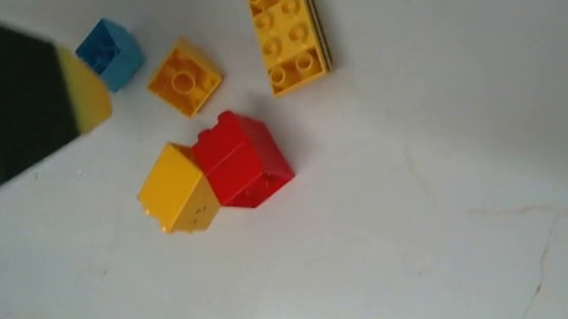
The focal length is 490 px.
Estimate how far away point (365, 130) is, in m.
0.25
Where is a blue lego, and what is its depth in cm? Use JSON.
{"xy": [110, 50], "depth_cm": 31.8}
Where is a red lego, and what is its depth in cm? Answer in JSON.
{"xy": [243, 165], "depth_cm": 24.4}
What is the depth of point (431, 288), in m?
0.23
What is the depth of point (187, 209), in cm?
26.5
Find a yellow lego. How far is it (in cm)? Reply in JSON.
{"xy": [295, 56], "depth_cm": 24.9}
